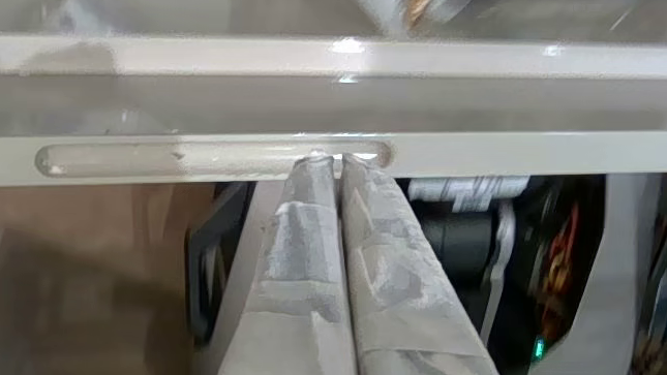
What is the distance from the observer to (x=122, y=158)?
0.215 meters

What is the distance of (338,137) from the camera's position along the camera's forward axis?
0.761 feet

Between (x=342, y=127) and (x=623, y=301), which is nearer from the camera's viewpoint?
(x=342, y=127)

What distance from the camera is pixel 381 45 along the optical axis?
0.862ft

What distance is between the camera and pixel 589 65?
11.07 inches

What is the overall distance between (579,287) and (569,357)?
0.360 feet

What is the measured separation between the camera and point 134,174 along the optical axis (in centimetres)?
22.0

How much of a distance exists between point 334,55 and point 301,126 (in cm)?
4.5

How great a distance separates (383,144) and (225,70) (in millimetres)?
68

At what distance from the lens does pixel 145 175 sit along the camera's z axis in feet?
0.728

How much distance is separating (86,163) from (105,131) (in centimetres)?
1.2

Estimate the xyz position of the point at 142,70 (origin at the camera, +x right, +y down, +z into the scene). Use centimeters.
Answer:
(-7.1, -4.3, 24.6)

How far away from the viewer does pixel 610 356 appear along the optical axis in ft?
2.851

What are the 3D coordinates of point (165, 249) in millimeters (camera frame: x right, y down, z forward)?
(-239, 89, 939)

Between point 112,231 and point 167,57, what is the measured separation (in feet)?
2.338

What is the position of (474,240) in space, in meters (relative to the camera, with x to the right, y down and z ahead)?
(0.162, 0.062, 0.798)

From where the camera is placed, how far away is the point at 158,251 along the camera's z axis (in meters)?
0.936

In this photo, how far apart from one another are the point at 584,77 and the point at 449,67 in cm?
5.9

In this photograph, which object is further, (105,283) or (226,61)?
(105,283)

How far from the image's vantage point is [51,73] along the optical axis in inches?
9.36
